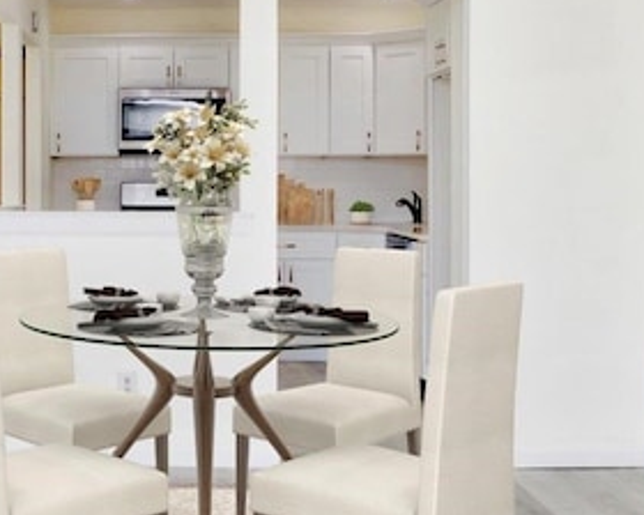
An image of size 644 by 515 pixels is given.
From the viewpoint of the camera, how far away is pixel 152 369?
112 inches

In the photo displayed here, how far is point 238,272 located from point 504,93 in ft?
4.59

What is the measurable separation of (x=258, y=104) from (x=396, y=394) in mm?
1473

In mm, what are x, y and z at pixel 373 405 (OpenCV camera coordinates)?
(167, 477, 3154)

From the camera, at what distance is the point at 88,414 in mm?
3024

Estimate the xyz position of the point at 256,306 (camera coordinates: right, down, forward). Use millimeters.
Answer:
(-211, 154, 3075)

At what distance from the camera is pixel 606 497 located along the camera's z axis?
3.84 metres

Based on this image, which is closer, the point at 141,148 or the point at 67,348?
the point at 67,348

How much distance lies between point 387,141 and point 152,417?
13.7ft

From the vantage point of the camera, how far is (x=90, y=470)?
2388mm

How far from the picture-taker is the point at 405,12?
706 centimetres

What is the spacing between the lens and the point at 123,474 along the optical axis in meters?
2.38

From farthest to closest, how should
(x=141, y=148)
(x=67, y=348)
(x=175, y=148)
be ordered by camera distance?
(x=141, y=148)
(x=67, y=348)
(x=175, y=148)

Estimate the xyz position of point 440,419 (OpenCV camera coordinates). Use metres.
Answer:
(0.26, 0.35, 2.15)

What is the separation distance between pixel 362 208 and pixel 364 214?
5 cm

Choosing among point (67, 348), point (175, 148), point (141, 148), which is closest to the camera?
point (175, 148)

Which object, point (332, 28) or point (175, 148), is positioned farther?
point (332, 28)

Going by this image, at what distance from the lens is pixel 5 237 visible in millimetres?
4115

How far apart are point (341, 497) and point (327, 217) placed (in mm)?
4883

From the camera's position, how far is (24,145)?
20.2 feet

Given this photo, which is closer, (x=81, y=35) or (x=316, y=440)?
(x=316, y=440)

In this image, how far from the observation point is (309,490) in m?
2.34

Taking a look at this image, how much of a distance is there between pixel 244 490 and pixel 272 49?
1.89m
